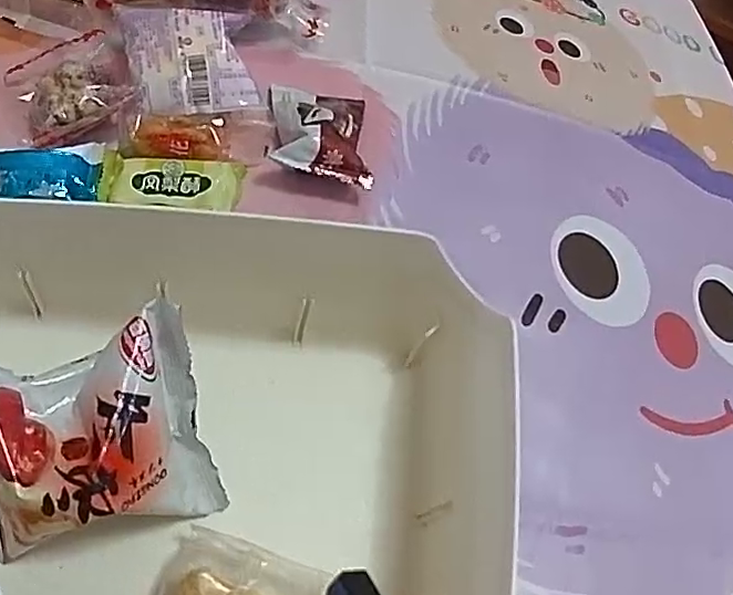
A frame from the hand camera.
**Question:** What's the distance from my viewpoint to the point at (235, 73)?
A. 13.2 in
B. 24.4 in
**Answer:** A

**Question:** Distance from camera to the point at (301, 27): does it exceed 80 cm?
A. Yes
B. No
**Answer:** B

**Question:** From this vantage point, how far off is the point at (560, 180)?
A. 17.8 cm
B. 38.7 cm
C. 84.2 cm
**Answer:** B

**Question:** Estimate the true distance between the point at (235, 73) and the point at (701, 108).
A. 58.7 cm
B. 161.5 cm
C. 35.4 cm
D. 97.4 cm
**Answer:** C

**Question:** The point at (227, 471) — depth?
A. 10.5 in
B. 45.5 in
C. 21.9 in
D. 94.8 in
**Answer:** A

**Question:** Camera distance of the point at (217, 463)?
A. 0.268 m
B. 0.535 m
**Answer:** A

